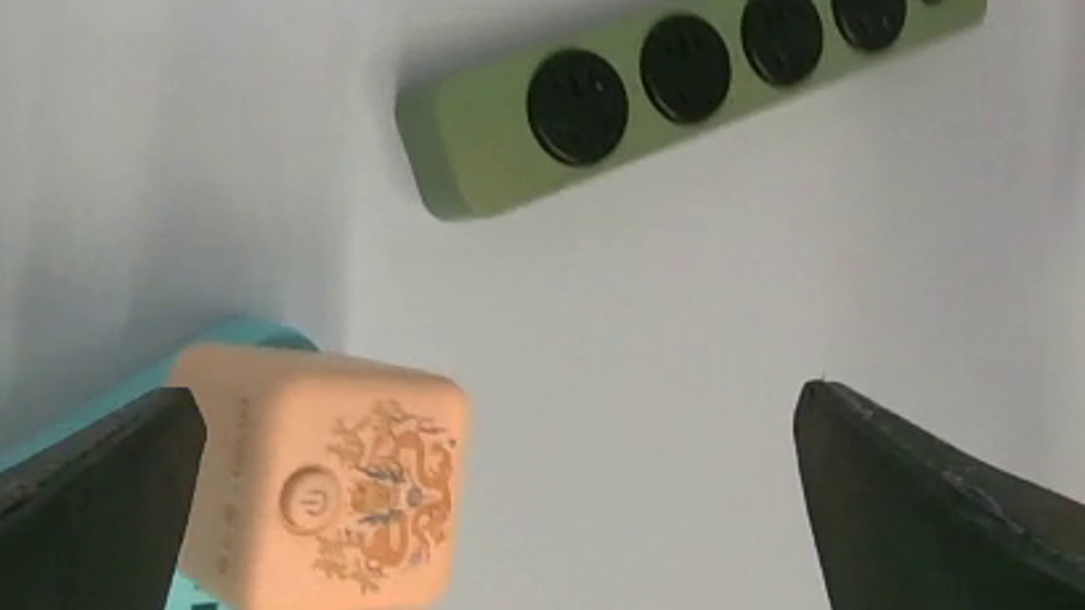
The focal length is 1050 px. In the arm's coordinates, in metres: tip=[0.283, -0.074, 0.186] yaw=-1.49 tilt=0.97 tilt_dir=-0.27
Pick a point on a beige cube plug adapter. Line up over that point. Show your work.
Beige cube plug adapter: pixel (327, 491)
Where the gripper would land: (305, 355)
Offset right in the image ≈ 0.002 m
Offset up in the image ≈ -0.029 m
Image right, in the arm's axes = (cos(yaw), sin(yaw)) = (cos(-1.49), sin(-1.49)) = (0.081, -0.997)
Image up, in the arm's axes = (-sin(yaw), cos(yaw)) = (0.997, 0.081)
Move = offset right · image right + offset up · image up = 0.002 · (0.081, -0.997) + (-0.029) · (0.997, 0.081) = (-0.029, -0.004) m
Target = tip + move = (0.283, -0.074) + (-0.029, -0.004) = (0.254, -0.078) m
Length of the move = √((-0.029)² + (-0.004)²) = 0.029 m
Lined up already (within 0.02 m)? 0.029 ≥ 0.02, so no
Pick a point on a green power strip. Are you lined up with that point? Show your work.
Green power strip: pixel (505, 133)
Where the gripper would land: (305, 355)
Offset right in the image ≈ 0.078 m
Offset up in the image ≈ 0.059 m
Image right, in the arm's axes = (cos(yaw), sin(yaw)) = (cos(-1.49), sin(-1.49)) = (0.081, -0.997)
Image up, in the arm's axes = (-sin(yaw), cos(yaw)) = (0.997, 0.081)
Move = offset right · image right + offset up · image up = 0.078 · (0.081, -0.997) + 0.059 · (0.997, 0.081) = (0.065, -0.073) m
Target = tip + move = (0.283, -0.074) + (0.065, -0.073) = (0.348, -0.147) m
Length of the move = √(0.065² + (-0.073)²) = 0.098 m
Lined up (within 0.02 m)? 0.098 ≥ 0.02, so no
